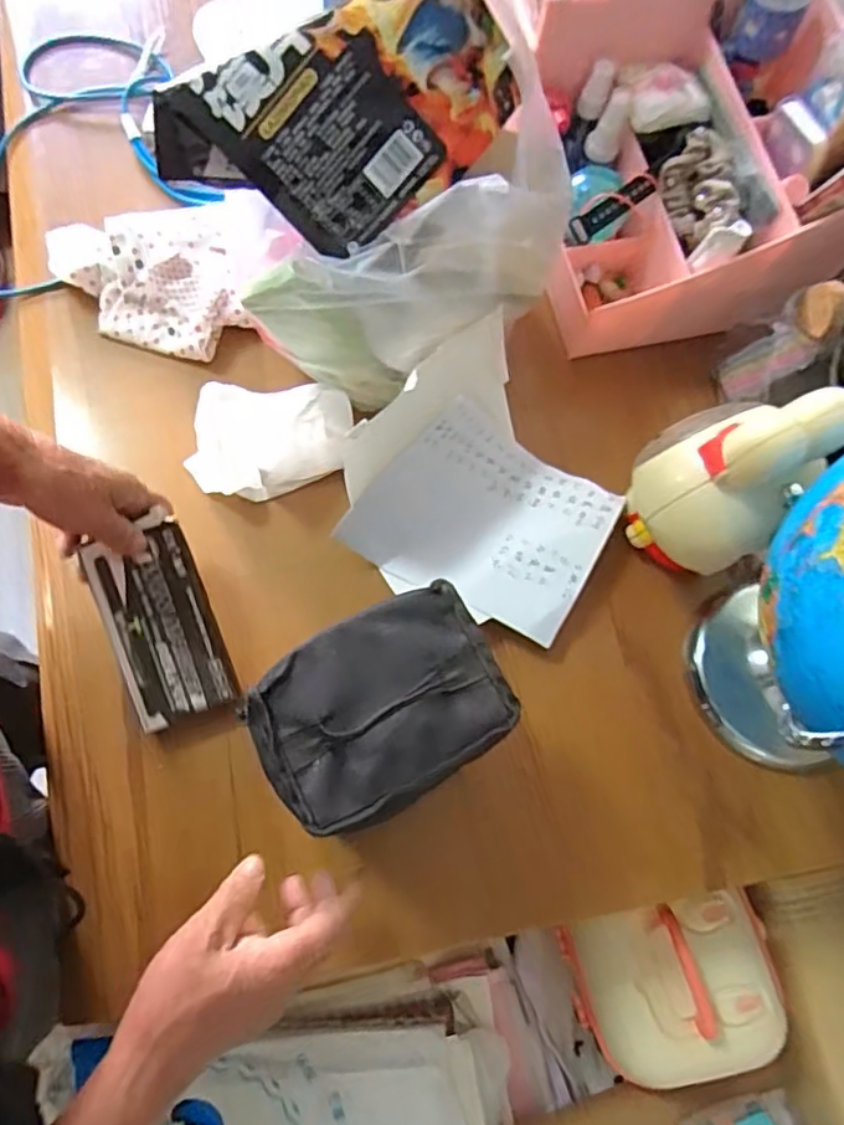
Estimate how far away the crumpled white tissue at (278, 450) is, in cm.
58.9
